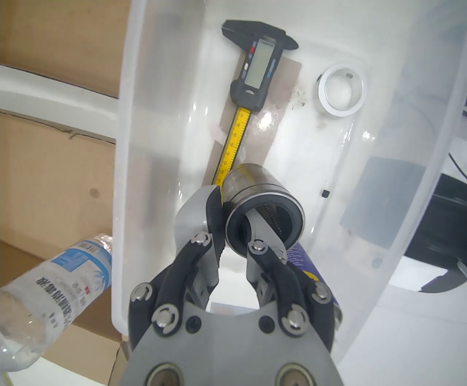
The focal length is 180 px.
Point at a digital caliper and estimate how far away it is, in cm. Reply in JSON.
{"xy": [251, 80], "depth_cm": 15.8}
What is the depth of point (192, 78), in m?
0.169
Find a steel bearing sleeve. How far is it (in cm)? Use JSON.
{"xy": [263, 200], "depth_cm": 11.7}
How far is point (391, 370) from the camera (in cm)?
115.0
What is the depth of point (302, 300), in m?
0.066
